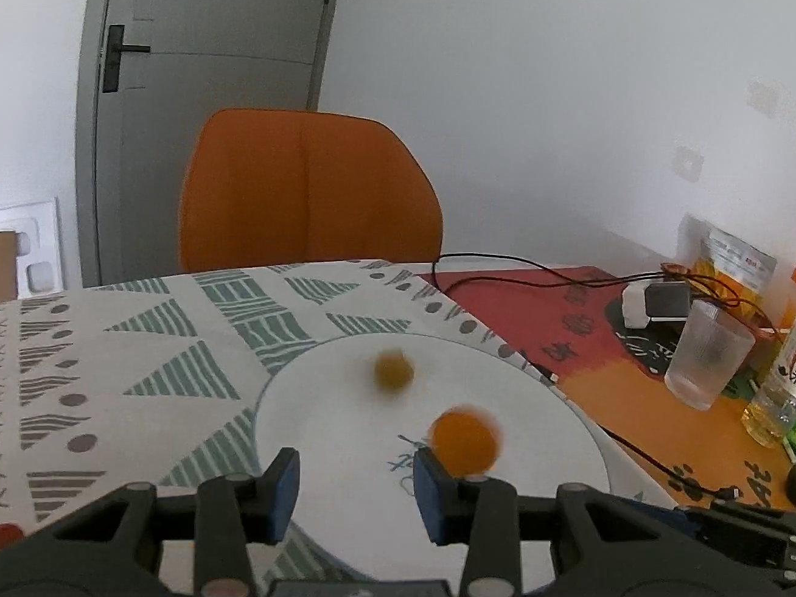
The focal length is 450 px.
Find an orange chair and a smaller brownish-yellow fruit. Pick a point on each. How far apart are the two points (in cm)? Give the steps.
Orange chair: pixel (308, 188), depth: about 73.6 cm
Smaller brownish-yellow fruit: pixel (392, 371), depth: about 30.7 cm
Gap in the image plane: about 31.1 cm
Depth gap = 73.6 - 30.7 = 42.9 cm
Straight-line distance = sqrt(gap in the image plane^2 + depth gap^2) = sqrt(31.1^2 + 42.9^2) = 53.0 cm
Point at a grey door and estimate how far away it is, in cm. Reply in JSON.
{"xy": [204, 67], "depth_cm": 125.1}
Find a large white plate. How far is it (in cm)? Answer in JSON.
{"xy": [315, 407], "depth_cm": 26.6}
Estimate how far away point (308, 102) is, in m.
1.527
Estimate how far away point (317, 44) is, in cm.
140.4
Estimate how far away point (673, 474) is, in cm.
29.6
